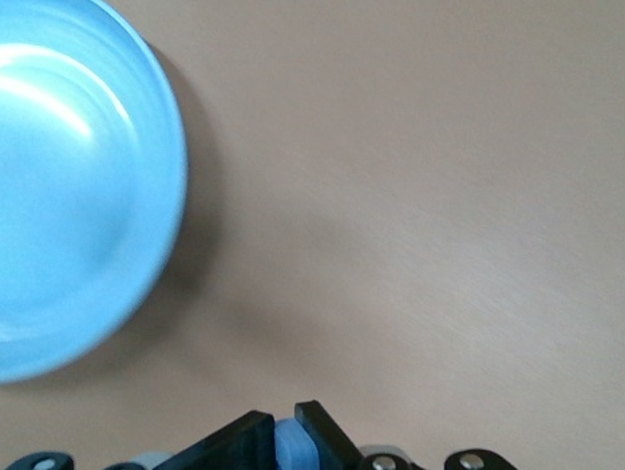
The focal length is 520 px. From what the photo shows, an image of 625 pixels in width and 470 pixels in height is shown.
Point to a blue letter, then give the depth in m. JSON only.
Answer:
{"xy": [296, 465], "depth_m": 0.122}

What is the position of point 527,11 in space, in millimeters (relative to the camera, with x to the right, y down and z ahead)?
(109, -113, 257)

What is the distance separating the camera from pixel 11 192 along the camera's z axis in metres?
0.26

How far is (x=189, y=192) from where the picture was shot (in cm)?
26.4

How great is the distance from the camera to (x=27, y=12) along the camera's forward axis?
0.846 feet

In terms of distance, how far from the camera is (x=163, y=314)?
26.2cm

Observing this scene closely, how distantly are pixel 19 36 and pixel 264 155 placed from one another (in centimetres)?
13.8

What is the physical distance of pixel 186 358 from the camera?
26.1 cm

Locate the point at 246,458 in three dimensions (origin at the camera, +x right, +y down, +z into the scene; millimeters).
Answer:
(-16, 54, 126)

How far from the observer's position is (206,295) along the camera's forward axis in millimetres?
261

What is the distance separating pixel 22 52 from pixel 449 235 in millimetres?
235

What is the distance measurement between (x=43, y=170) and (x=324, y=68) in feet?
0.49

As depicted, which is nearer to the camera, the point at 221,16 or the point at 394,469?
the point at 394,469

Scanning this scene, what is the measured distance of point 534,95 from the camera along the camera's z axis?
25.6cm

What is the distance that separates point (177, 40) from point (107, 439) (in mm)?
206

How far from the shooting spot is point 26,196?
10.27 inches

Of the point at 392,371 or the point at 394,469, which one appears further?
the point at 392,371

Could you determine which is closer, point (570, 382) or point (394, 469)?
point (394, 469)
